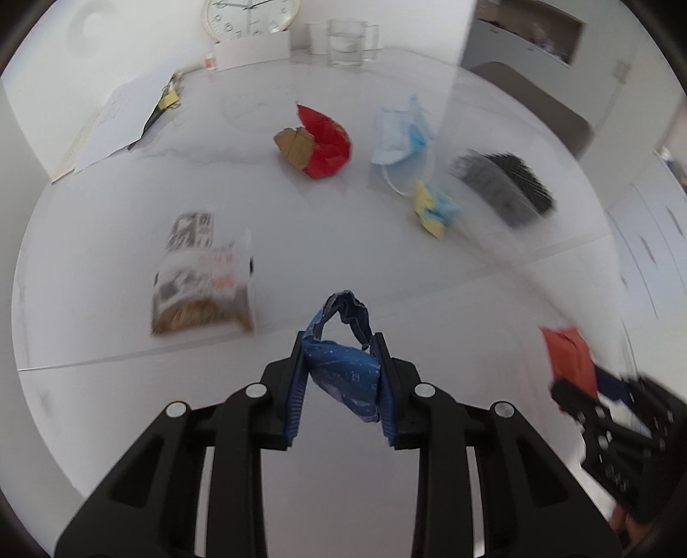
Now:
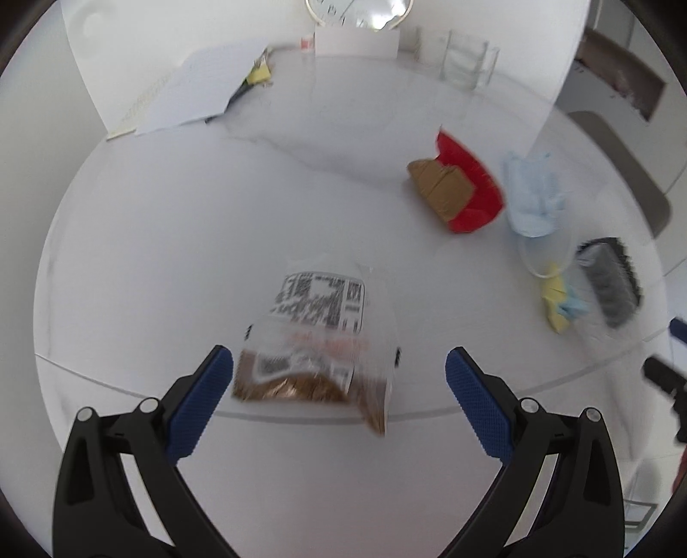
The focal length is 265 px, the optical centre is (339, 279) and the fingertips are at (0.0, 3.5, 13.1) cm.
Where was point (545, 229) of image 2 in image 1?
[403, 155]
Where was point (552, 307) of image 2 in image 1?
[422, 215]
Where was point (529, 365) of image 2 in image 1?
[405, 270]
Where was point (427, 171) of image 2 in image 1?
[285, 138]
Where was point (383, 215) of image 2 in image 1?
[256, 182]
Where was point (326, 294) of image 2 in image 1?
[186, 225]
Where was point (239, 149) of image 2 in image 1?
[152, 163]
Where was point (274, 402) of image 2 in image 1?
[180, 331]
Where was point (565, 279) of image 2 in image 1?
[431, 189]
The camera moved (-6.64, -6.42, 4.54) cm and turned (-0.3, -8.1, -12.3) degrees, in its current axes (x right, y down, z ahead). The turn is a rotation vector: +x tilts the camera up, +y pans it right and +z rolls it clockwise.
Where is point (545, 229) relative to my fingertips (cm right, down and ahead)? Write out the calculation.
Same point in image 1: (403, 155)
Lens distortion: too large to triangulate
Depth by eye ≈ 19.5 cm
Right of the camera ≈ 20.0 cm
Down from the camera ≈ -4.8 cm
From the fingertips = (right, down, depth) - fingertips = (20.0, -4.8, 19.5) - (0.0, 3.5, 13.1) = (20.0, -8.3, 6.4) cm
Between the fingers? no
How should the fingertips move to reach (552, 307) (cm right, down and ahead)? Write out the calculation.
Same point in image 1: (422, 215)
Lens distortion: too large to triangulate
Depth by eye ≈ 17.5 cm
Right of the camera ≈ 18.8 cm
Down from the camera ≈ 2.5 cm
From the fingertips = (right, down, depth) - fingertips = (18.8, 2.5, 17.5) - (0.0, 3.5, 13.1) = (18.8, -1.0, 4.4) cm
Between the fingers? no
